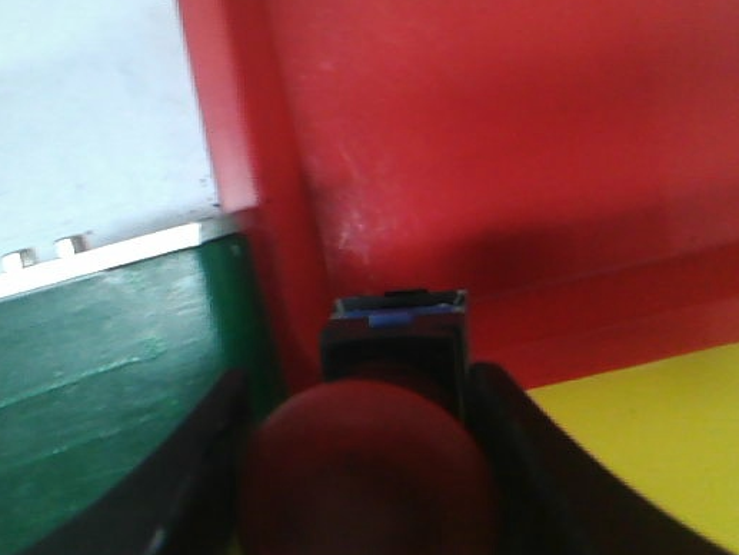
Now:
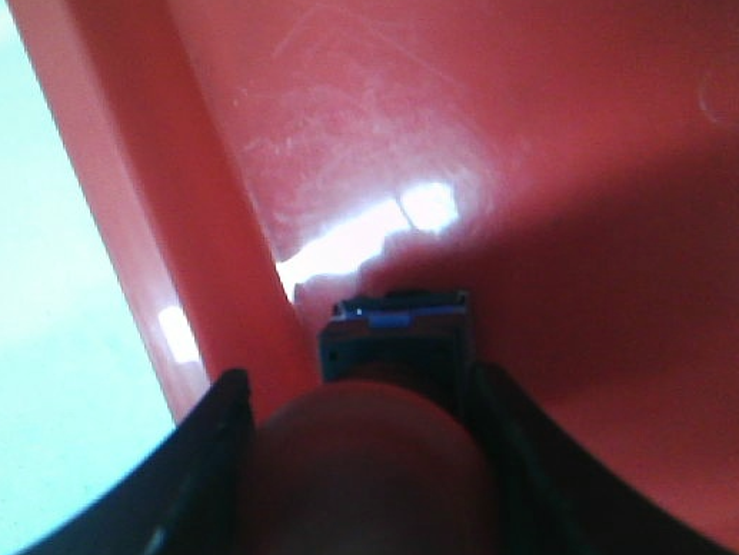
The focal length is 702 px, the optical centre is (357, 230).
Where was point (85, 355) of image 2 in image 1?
[89, 75]
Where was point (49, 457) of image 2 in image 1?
[44, 158]
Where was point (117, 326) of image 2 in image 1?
[121, 54]
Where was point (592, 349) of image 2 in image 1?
[480, 101]
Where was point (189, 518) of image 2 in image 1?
on the gripper
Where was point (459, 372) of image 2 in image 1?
on the gripper
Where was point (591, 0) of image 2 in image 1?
out of view
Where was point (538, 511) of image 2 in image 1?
on the gripper
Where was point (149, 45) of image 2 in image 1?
out of view
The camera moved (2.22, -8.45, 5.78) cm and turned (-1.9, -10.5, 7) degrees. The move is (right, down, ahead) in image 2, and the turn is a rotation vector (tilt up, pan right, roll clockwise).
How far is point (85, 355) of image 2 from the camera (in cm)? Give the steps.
In image 1: (89, 75)
Lens distortion: small
With the camera's turn undone = (89, 75) rotated by (1.9, 10.5, -7) degrees = (209, 84)
Parallax in y = 84 − 355 = -271 px
Pixels from centre = 84 − 230 = -146 px
Depth = (focal length × move down − pixels from centre × move ahead) / parallax = (702 × (-8.45) − (-146) × 5.78) / (-271) = (-5931.9 − (-843.88)) / (-271) = -5088.02 / (-271) = 18.8 cm
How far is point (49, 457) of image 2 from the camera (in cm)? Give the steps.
In image 1: (44, 158)
Lens distortion: small
With the camera's turn undone = (44, 158) rotated by (1.9, 10.5, -7) degrees = (180, 168)
Parallax in y = 168 − 457 = -289 px
Pixels from centre = 168 − 230 = -62 px
Depth = (focal length × move down − pixels from centre × move ahead) / parallax = (702 × (-8.45) − (-62) × 5.78) / (-289) = (-5931.9 − (-358.36)) / (-289) = -5573.54 / (-289) = 19.3 cm
